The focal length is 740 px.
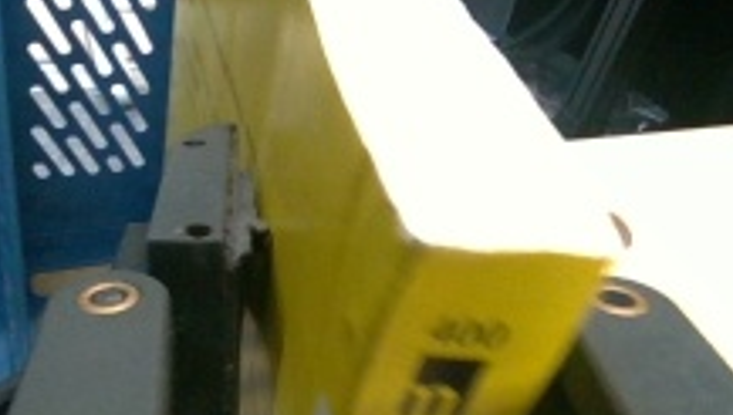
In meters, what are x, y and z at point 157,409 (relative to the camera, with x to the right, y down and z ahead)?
(-0.018, 0.017, 0.060)

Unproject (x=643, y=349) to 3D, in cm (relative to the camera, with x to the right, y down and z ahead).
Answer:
(2.6, 1.4, 7.4)

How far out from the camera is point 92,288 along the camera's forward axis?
7.5cm

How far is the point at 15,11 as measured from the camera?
0.257 m

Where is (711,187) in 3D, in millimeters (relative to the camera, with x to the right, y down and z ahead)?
(237, -14, 543)

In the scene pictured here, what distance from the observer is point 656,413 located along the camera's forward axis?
0.065 meters

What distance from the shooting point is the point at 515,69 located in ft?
6.340

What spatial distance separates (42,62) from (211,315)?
0.228 metres

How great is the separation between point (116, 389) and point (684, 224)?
489 millimetres

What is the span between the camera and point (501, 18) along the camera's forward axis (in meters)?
1.896

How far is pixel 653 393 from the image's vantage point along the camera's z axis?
68mm

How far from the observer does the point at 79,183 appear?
31.5cm

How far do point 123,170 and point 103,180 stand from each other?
0.034 ft

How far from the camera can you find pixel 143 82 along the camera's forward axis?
0.298 m

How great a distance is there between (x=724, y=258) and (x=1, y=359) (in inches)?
16.23

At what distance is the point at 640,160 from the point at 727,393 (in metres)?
0.513

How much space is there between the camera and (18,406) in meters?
0.059
